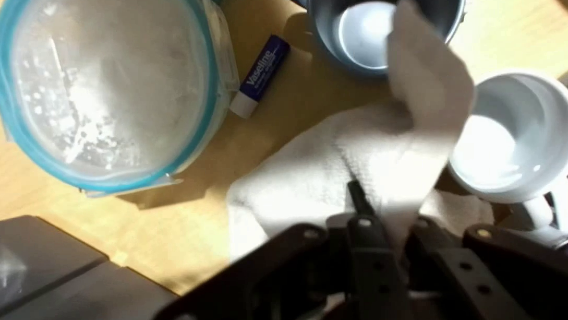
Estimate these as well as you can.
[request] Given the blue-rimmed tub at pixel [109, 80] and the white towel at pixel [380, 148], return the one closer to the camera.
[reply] the white towel
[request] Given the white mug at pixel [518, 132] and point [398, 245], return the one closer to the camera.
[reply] point [398, 245]
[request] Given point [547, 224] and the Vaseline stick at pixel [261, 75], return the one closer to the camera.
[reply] point [547, 224]
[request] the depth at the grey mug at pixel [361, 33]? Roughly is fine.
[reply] 30 centimeters
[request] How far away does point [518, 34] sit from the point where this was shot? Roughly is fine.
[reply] 29 centimeters
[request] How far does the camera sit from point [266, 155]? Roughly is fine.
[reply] 33 centimeters
